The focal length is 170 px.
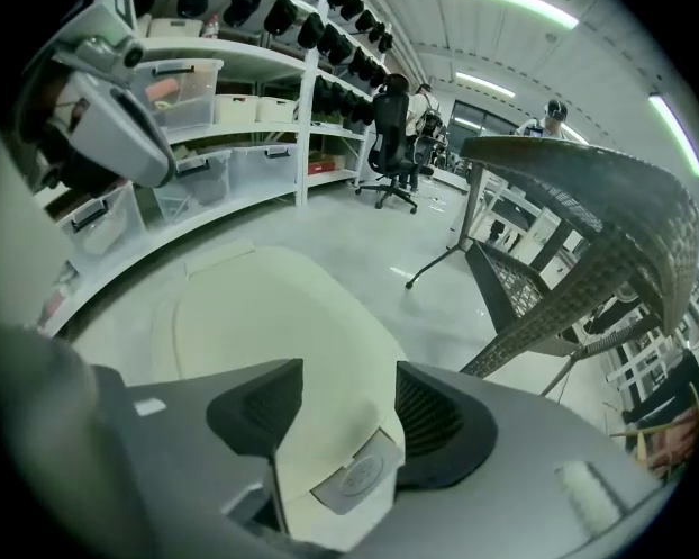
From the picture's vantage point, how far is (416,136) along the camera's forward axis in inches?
69.51

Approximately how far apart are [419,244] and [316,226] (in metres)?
0.734

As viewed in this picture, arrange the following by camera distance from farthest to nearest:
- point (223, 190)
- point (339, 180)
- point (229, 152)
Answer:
point (339, 180)
point (223, 190)
point (229, 152)

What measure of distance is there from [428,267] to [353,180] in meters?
1.790

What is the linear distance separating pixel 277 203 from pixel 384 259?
1022mm

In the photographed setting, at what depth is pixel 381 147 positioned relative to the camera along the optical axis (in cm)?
124.9

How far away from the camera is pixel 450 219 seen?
1.746 meters

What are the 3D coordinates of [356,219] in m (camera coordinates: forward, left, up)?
(1.262, -0.056, 0.458)

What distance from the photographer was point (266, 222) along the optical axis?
3.437ft

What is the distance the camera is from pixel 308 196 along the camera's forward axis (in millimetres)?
1493

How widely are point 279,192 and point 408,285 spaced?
101.8cm

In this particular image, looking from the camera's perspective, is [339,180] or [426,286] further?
[339,180]

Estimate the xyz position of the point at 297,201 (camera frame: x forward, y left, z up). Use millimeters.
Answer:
(1257, 417, 621)

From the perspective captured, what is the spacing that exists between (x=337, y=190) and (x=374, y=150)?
0.591 m

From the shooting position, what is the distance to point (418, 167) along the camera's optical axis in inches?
50.54

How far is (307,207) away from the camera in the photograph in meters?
1.302

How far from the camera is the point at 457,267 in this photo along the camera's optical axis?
1038mm

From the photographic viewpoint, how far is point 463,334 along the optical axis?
65.7cm

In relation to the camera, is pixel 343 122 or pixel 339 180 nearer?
pixel 343 122

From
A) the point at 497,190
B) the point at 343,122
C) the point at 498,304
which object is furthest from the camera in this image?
the point at 343,122

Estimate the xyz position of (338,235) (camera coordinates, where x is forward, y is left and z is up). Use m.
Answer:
(1.054, 0.068, 0.278)

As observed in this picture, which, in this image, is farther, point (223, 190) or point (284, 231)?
point (284, 231)

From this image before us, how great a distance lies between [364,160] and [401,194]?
0.699 m
